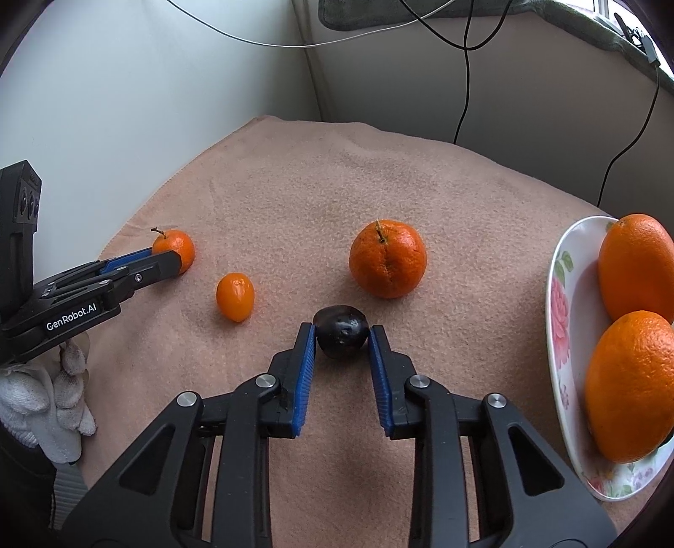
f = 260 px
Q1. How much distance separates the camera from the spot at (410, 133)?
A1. 360 millimeters

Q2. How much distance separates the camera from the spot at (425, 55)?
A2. 245 millimeters

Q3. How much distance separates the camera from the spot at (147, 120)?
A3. 198 millimeters

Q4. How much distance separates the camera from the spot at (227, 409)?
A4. 69 millimeters

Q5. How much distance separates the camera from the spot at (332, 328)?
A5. 114 millimeters

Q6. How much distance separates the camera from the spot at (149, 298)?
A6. 167 millimeters

